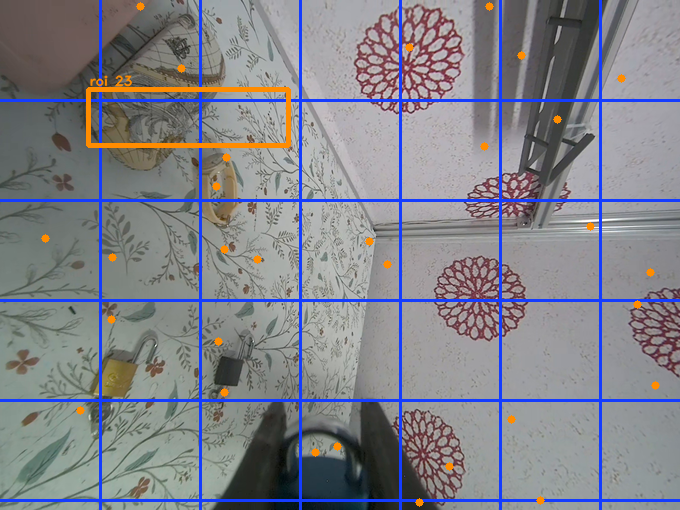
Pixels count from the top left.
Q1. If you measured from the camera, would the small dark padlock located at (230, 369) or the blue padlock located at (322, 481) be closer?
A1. For the small dark padlock located at (230, 369) versus the blue padlock located at (322, 481), closer to the camera is the blue padlock.

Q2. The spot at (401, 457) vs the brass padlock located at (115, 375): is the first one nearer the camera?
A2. yes

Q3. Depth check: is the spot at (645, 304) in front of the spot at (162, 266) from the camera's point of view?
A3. no

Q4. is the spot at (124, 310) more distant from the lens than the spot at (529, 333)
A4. no

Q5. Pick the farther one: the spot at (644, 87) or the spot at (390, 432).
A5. Comparing the spot at (644, 87) with the spot at (390, 432), the object at greater depth is the spot at (644, 87).

